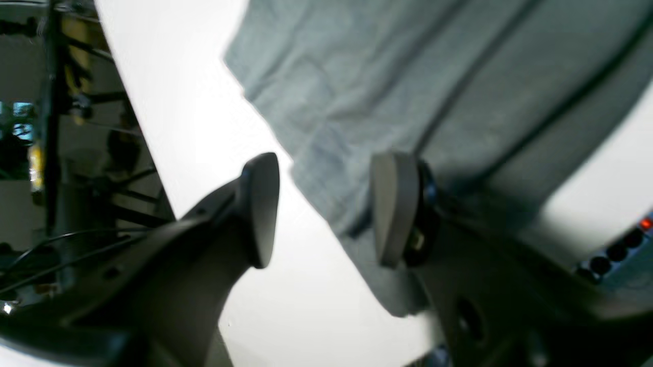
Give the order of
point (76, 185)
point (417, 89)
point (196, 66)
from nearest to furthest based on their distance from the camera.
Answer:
point (417, 89) < point (196, 66) < point (76, 185)

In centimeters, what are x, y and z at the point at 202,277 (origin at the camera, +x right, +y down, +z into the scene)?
(-3.4, 2.4, 7.3)

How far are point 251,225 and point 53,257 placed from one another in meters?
0.58

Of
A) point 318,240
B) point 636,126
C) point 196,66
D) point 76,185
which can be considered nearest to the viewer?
point 636,126

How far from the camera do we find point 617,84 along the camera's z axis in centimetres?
9.5

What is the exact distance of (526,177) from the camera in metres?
0.11

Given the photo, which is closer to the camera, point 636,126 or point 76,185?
point 636,126

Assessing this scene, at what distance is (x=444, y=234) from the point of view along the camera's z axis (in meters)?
0.08

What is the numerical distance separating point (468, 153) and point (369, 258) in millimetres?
78

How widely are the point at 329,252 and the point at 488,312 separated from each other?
0.427 ft

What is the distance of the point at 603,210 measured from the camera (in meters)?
0.10

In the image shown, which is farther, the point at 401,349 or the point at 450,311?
the point at 401,349

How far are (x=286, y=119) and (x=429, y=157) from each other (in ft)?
0.39

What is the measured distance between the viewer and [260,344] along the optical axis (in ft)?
0.84

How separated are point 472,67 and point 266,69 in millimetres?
165

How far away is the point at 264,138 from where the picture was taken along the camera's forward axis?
23.5 centimetres

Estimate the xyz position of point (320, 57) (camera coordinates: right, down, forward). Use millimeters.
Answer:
(-8, -89, 191)

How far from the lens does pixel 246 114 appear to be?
0.25m

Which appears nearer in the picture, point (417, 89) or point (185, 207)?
point (417, 89)

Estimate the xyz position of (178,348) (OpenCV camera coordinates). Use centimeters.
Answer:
(-3.5, 3.7, 6.3)

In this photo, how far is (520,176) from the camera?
0.11m

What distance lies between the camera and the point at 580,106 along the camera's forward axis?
0.331ft

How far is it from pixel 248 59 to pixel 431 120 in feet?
0.60
